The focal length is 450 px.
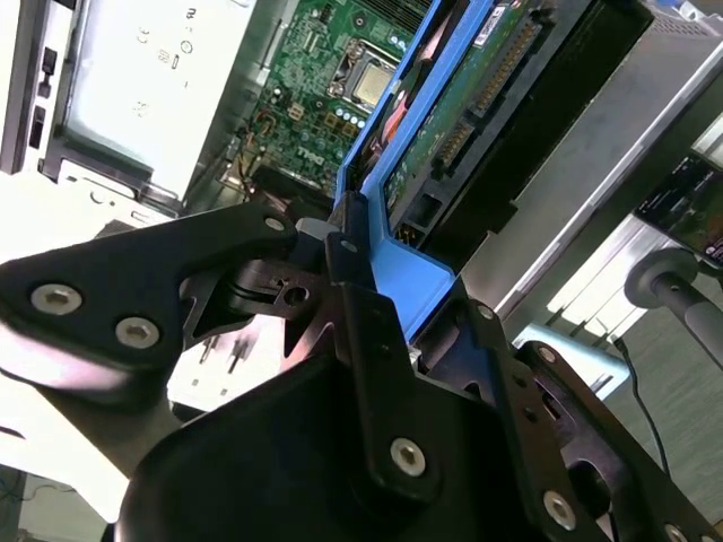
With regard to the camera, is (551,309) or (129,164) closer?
(129,164)

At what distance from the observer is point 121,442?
0.064 m

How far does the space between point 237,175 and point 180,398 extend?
355mm

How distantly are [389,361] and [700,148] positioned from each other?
20.25 inches

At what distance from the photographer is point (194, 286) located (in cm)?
9.4

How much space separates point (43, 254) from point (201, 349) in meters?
0.516

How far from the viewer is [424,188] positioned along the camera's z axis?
0.127 meters

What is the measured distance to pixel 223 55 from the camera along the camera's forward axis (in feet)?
0.810

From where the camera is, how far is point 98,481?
0.212 ft

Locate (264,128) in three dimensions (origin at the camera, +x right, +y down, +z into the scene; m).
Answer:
(-0.087, -0.127, 0.405)

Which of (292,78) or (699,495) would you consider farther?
(699,495)

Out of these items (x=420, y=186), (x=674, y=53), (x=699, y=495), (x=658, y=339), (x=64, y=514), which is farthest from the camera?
(x=699, y=495)

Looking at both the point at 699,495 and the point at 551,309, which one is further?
the point at 699,495

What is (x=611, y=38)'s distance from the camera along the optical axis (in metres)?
0.104

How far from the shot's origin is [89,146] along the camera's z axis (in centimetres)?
27.1

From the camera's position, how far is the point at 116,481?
62 millimetres

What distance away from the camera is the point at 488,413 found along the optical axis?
0.088 m

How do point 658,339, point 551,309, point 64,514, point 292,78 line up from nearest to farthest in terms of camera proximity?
point 292,78 < point 551,309 < point 658,339 < point 64,514

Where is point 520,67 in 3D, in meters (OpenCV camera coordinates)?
(0.040, -0.050, 0.111)

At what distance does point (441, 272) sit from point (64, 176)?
25.2 cm

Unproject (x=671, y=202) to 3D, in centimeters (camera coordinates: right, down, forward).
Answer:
(32.3, -6.8, 45.9)

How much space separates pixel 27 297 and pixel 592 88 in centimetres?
12.5

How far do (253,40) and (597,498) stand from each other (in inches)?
12.14
